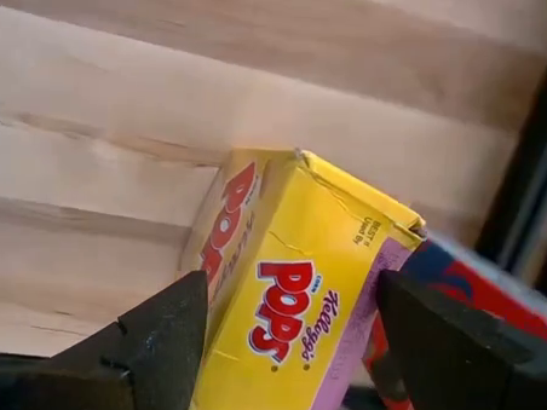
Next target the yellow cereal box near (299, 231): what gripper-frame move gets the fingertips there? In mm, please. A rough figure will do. Left: 1 mm, up: 18 mm, back: 4 mm.
